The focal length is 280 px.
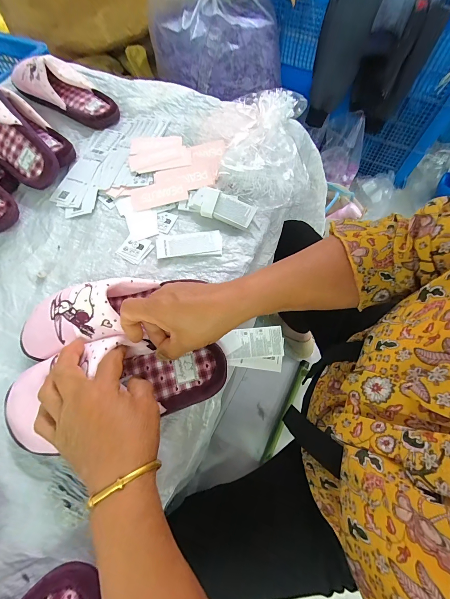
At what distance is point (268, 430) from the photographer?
809 mm

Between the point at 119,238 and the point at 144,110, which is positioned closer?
the point at 119,238

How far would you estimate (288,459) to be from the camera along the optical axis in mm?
478

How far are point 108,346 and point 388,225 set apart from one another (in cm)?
32.4

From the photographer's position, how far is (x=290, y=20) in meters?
0.865

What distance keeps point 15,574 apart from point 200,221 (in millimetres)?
463

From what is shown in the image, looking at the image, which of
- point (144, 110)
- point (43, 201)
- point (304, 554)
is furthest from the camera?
point (144, 110)

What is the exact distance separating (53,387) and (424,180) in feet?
4.875

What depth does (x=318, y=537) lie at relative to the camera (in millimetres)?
417

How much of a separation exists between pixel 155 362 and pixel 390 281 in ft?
0.903

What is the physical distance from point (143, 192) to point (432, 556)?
0.524 metres

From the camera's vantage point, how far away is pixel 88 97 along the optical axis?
1.772ft

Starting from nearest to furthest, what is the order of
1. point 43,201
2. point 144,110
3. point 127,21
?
1. point 43,201
2. point 144,110
3. point 127,21

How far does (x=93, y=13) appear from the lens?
0.886m

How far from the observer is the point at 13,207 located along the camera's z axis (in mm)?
426

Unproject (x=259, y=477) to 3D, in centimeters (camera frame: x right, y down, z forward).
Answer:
(6.0, 30.4, 47.0)

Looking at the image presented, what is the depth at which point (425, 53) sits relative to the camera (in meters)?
0.813

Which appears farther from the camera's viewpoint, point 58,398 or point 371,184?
point 371,184

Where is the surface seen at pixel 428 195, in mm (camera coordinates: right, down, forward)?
(871, -445, 1178)

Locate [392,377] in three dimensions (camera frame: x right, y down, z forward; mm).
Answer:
(145, 68, 238)

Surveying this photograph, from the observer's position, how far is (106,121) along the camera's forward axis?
522 millimetres

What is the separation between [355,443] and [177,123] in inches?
23.61

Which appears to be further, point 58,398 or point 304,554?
point 304,554
